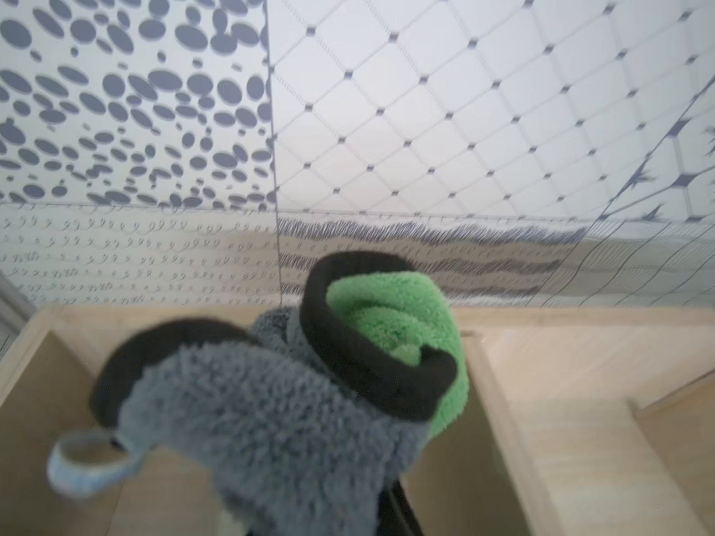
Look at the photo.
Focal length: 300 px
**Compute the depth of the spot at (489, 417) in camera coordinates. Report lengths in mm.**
135 mm.

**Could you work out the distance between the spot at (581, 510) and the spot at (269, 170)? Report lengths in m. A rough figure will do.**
0.36 m.

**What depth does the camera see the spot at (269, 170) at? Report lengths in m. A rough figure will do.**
0.32 m.

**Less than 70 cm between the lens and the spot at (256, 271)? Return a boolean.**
True

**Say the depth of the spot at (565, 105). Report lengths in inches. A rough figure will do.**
12 in.

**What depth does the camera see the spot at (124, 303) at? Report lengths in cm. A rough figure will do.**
43 cm.

